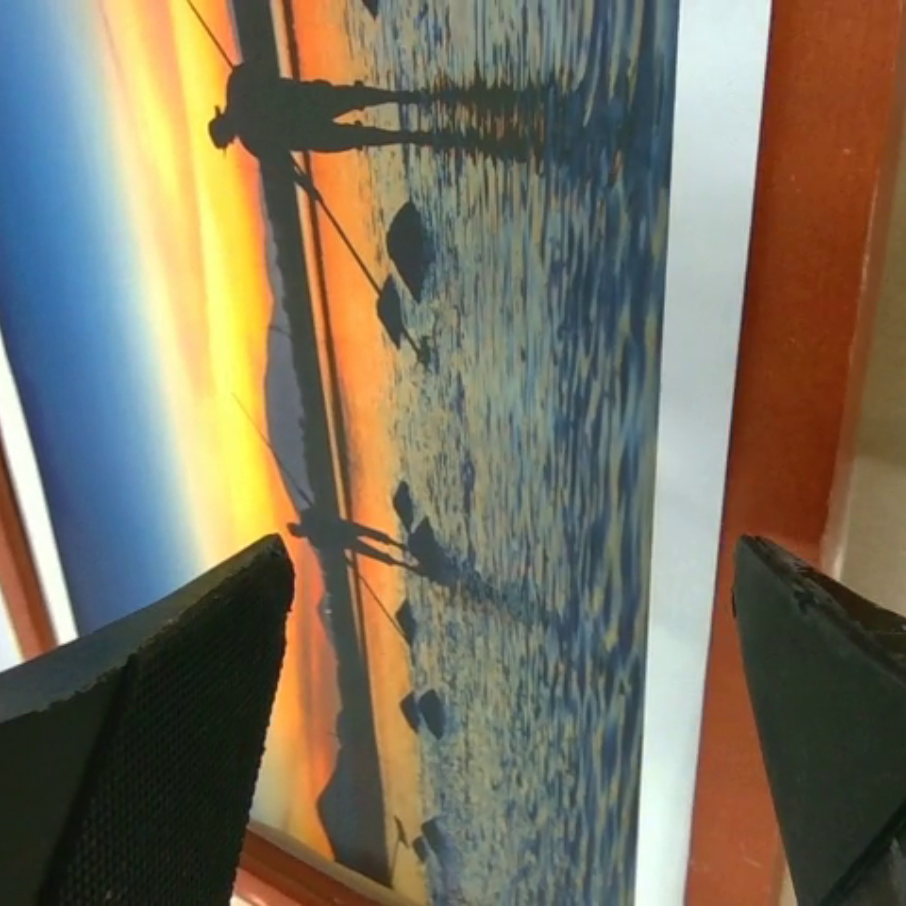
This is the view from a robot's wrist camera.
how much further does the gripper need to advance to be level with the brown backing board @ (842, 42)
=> 0.050 m
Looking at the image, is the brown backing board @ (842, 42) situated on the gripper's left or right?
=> right
